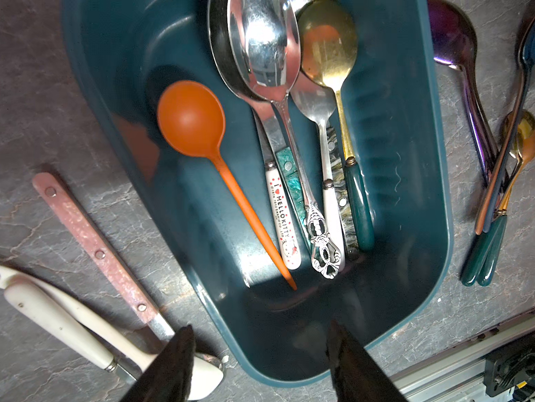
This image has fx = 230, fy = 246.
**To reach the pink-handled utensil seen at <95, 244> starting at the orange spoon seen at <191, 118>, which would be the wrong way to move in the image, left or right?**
right

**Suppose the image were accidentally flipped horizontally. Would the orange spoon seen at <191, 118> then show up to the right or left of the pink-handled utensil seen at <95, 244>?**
left

